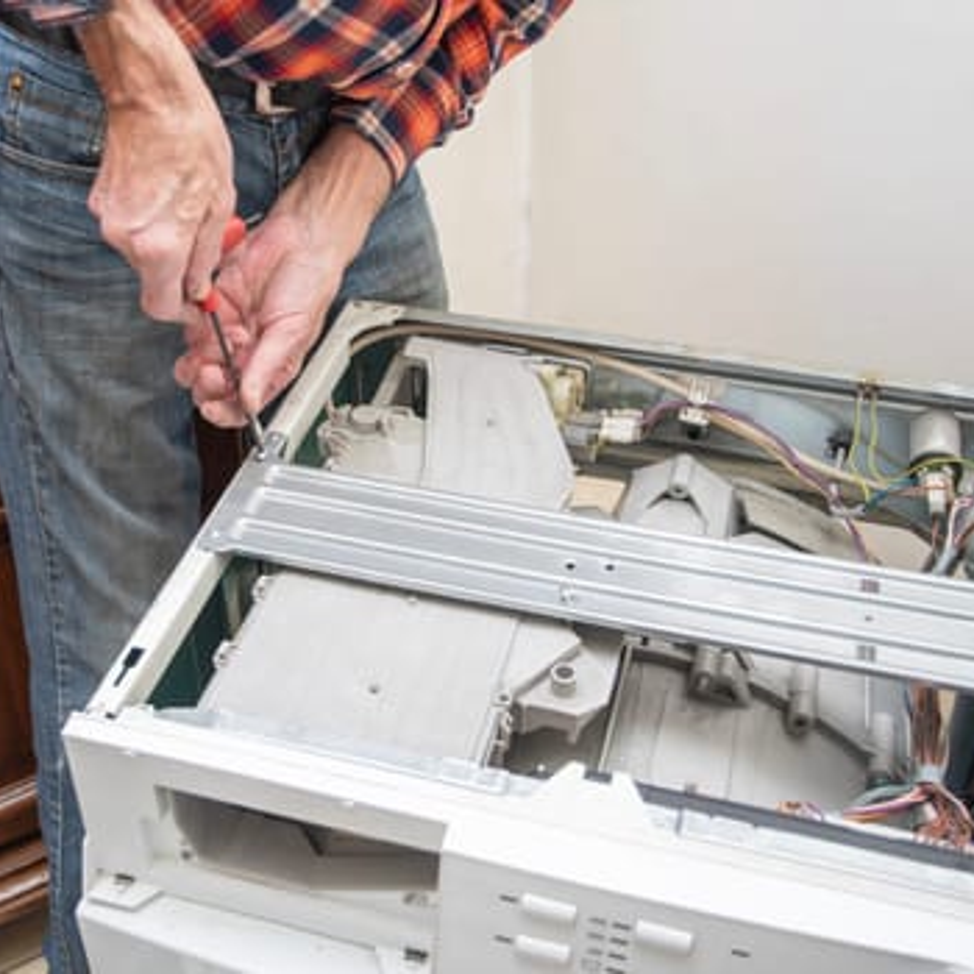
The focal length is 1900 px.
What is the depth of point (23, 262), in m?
1.51
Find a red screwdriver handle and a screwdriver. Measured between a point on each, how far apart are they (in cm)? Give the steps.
Red screwdriver handle: pixel (229, 243), depth ~ 140.1 cm
Screwdriver: pixel (224, 346), depth ~ 142.6 cm
Gap in the image plane ~ 7.5 cm
Depth gap = 142.6 - 140.1 = 2.5 cm
Total distance = sqrt(gap in the image plane**2 + depth gap**2) = sqrt(7.5**2 + 2.5**2) = 7.9 cm
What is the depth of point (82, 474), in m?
1.59
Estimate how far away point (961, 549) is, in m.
1.42
